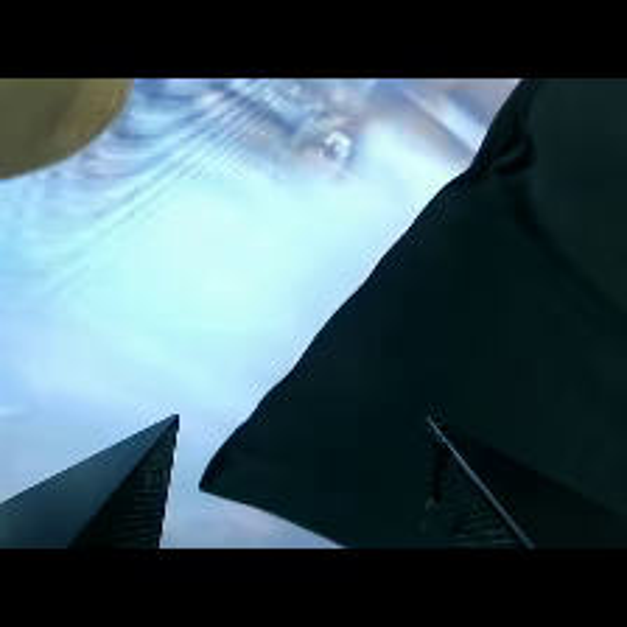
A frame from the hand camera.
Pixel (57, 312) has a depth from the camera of 0.280 m.
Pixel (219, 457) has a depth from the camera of 0.334 m.
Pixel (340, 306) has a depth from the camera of 0.322 m.
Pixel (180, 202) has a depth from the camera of 0.281 m.
